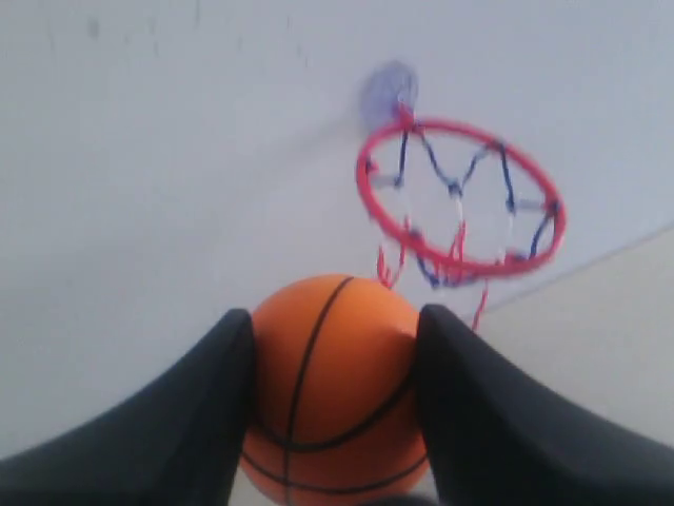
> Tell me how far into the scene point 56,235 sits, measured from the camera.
21.8 cm.
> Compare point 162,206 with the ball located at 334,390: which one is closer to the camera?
The ball located at 334,390.
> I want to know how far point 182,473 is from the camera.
5.9 cm.
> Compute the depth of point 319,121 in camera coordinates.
25.8 cm.
